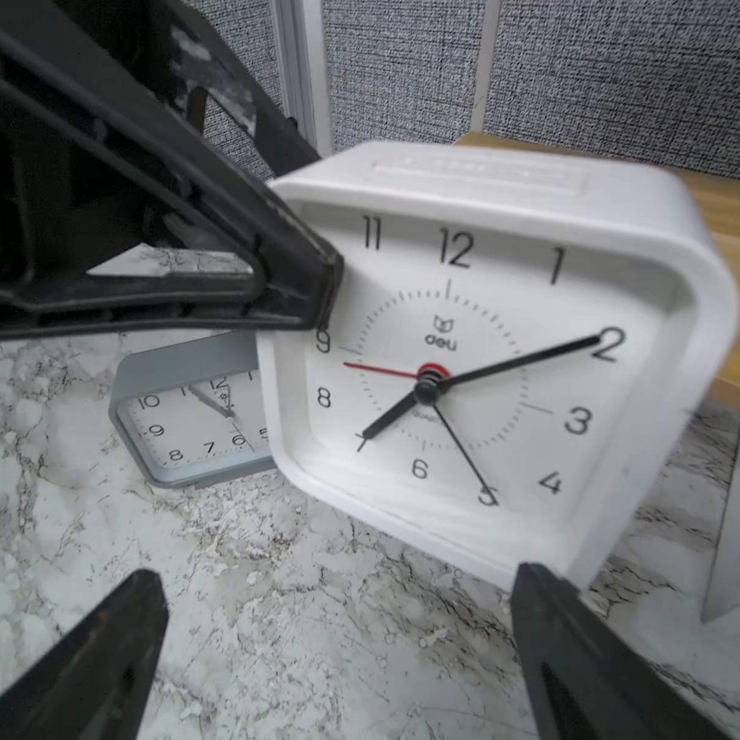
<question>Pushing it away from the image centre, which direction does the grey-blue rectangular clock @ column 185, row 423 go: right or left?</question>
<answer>left</answer>
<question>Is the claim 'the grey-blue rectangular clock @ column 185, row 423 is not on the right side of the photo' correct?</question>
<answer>yes</answer>
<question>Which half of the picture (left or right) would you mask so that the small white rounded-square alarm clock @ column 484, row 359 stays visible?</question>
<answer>left</answer>
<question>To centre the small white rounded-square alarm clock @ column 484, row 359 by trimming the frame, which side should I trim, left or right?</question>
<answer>left</answer>
